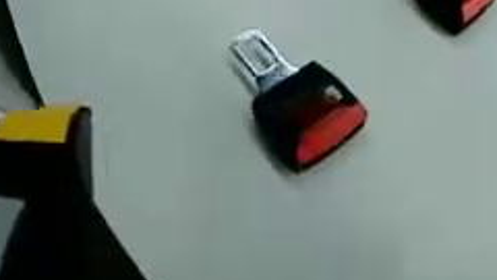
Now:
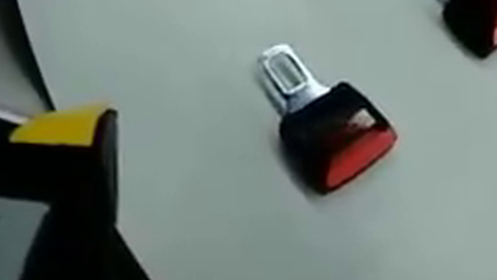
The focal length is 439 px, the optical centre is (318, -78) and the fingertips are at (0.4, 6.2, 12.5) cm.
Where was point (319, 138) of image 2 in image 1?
[290, 116]
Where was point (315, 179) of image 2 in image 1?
[288, 156]
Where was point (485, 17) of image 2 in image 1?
out of view
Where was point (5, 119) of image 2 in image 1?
out of view
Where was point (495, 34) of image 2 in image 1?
[465, 10]
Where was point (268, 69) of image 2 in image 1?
[240, 53]
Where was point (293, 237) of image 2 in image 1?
[268, 215]
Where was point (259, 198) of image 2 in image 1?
[236, 177]
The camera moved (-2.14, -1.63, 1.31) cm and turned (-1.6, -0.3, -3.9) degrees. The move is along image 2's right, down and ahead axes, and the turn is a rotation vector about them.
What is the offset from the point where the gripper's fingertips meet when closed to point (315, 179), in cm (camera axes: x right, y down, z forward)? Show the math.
Same point in image 1: (288, 156)
Lens distortion: too large to triangulate
Estimated depth ~ 19.5 cm
Right of the camera ~ -0.2 cm
Down from the camera ~ 12.9 cm
Offset = (right, down, depth) - fingertips = (-0.2, 12.9, 19.5) - (0.4, 6.2, 12.5) = (-0.6, 6.7, 7.0) cm
Between the fingers? no
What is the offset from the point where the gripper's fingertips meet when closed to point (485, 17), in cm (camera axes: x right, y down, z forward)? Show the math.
Same point in image 1: out of view, so can't triangulate
Estimated depth ~ 26.1 cm
Right of the camera ~ 10.6 cm
Down from the camera ~ 6.0 cm
Offset = (right, down, depth) - fingertips = (10.6, 6.0, 26.1) - (0.4, 6.2, 12.5) = (10.2, -0.2, 13.6) cm
Between the fingers? no
